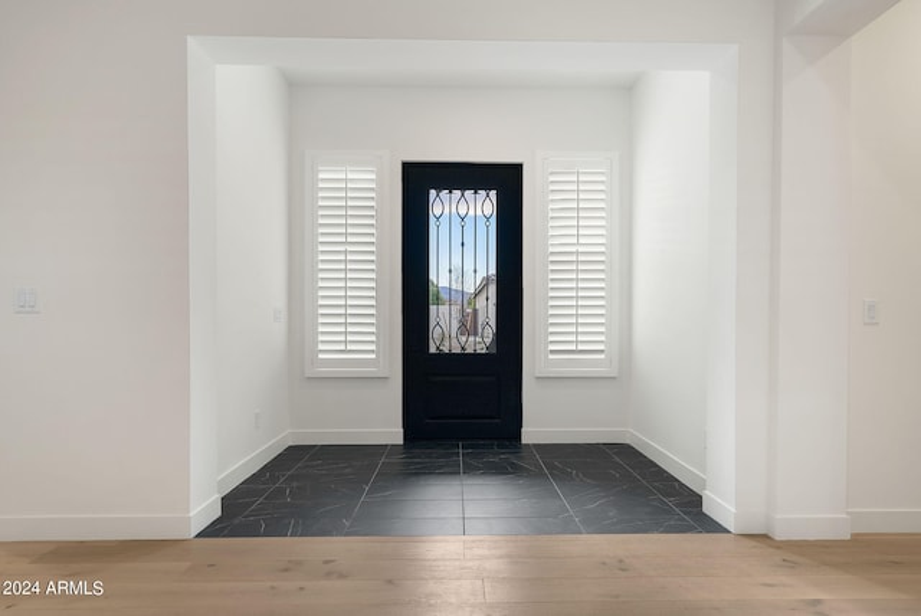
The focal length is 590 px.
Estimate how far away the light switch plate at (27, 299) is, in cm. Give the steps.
Edges: (12, 300), (38, 300)
Actual size: about 13.0 cm
Size in the image = 38 - 12 = 26 px
Distance = focal length * actual size / size in the image = 590 * 13.0 / 26 = 295.0 cm
